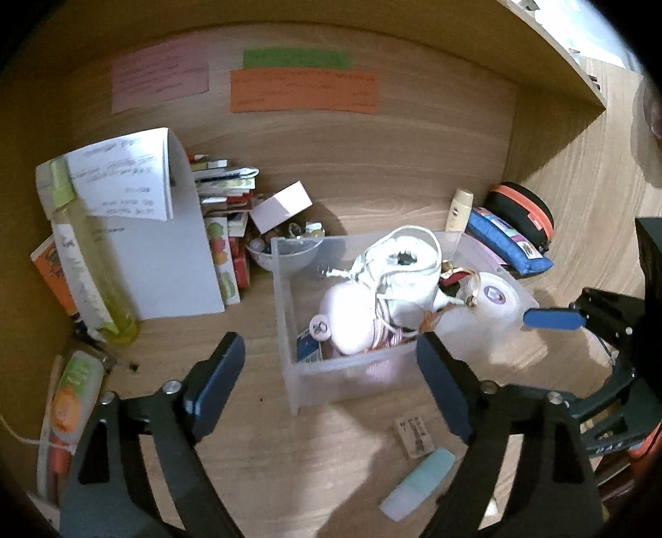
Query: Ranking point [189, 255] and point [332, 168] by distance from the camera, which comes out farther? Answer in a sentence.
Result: Of point [189, 255] and point [332, 168], the one farther from the camera is point [332, 168].
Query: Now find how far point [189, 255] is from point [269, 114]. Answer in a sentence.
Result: From point [269, 114] to point [189, 255] it is 20.8 cm.
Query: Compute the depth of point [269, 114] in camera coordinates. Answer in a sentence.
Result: Looking through the camera, point [269, 114] is about 28.6 cm away.
